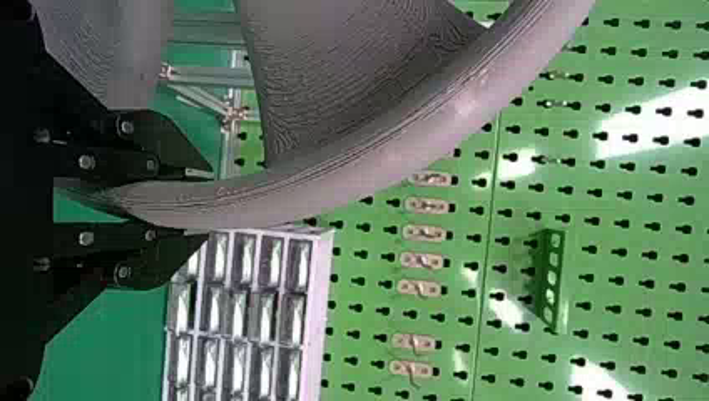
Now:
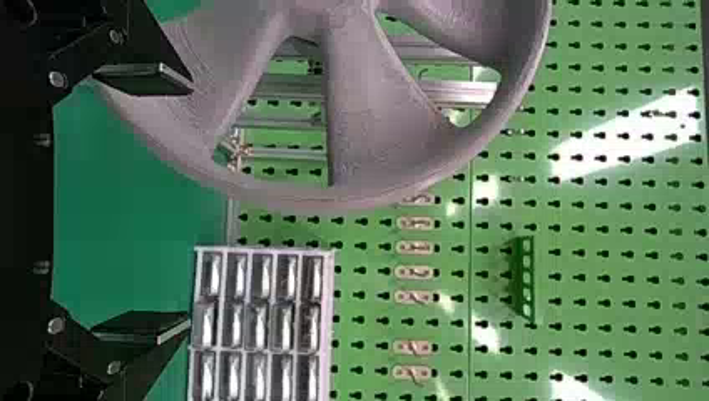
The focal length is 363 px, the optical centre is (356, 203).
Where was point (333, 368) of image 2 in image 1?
[326, 356]
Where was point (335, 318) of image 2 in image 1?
[330, 304]
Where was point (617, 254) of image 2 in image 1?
[668, 257]
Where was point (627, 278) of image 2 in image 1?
[677, 285]
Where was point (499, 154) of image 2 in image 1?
[533, 130]
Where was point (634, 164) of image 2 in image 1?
[704, 149]
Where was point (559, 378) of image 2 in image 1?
[578, 391]
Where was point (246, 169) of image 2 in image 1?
[242, 135]
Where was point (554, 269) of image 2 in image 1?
[586, 269]
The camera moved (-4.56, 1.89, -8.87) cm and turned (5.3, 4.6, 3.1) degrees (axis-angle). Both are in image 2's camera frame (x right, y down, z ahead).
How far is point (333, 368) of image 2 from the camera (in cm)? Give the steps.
Match in image 1: (326, 356)
Lens distortion: small
With the camera's turn undone = (326, 356) rotated by (-5.3, -4.6, -3.1) degrees = (304, 401)
Disparity in y = 401 - 368 = 33 px
Pixels from centre = 401 - 203 = 198 px
Depth = (focal length * move down - pixels from centre * move ahead) / disparity = (363 * 1.89 - 198 * (-8.87)) / 33 = (686.07 - (-1756.26)) / 33 = 2442.33 / 33 = 74.0 cm
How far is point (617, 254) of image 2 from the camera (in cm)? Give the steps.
Match in image 1: (668, 257)
Lens distortion: small
With the camera's turn undone = (668, 257) rotated by (-5.3, -4.6, -3.1) degrees = (628, 272)
Disparity in y = 272 - 254 = 18 px
Pixels from centre = 272 - 203 = 69 px
Depth = (focal length * move down - pixels from centre * move ahead) / disparity = (363 * 1.89 - 69 * (-8.87)) / 18 = (686.07 - (-612.03)) / 18 = 1298.1 / 18 = 72.1 cm
